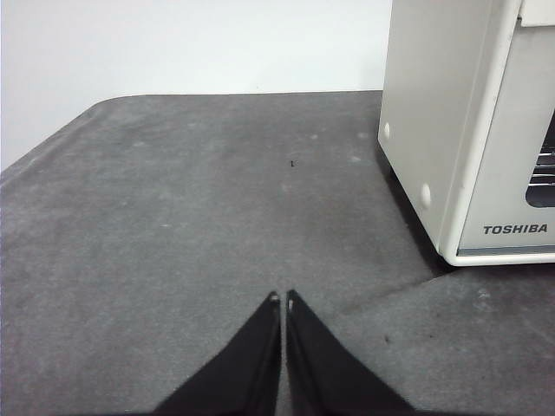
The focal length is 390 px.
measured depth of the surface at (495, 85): 20 cm
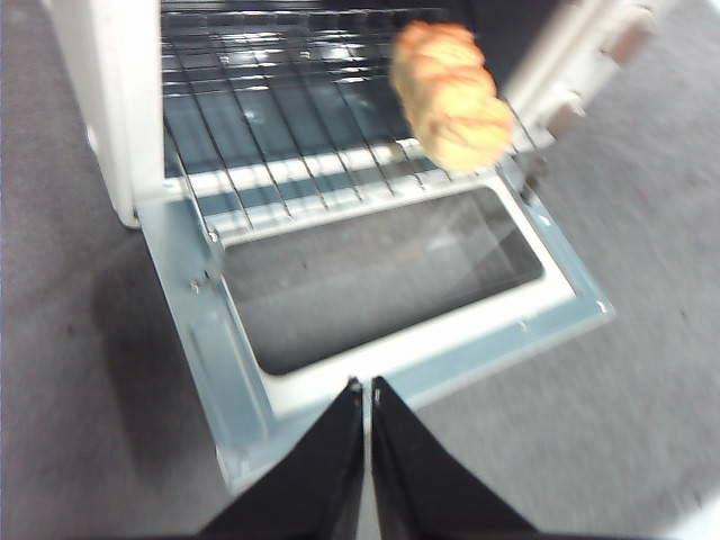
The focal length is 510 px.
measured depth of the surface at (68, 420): 27 cm
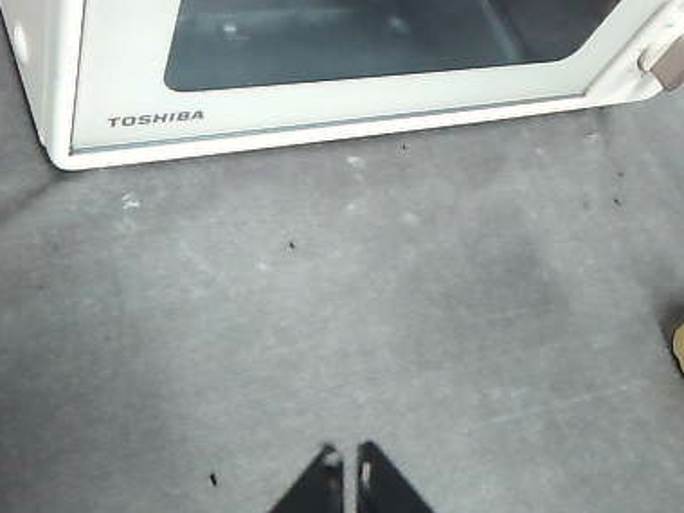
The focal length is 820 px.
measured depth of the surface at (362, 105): 40 cm
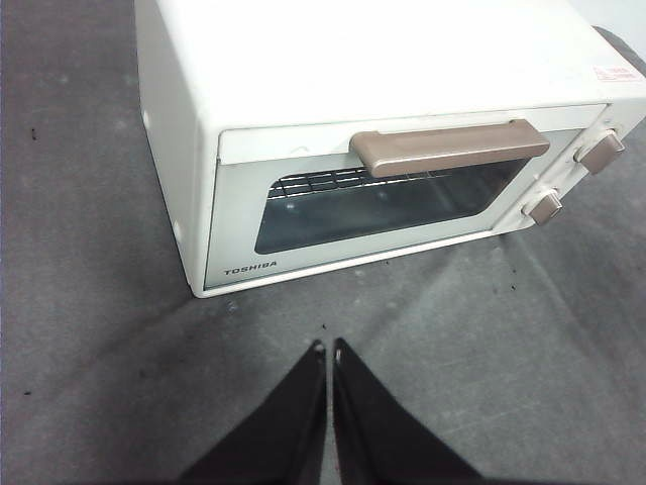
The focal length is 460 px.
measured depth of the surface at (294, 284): 41 cm
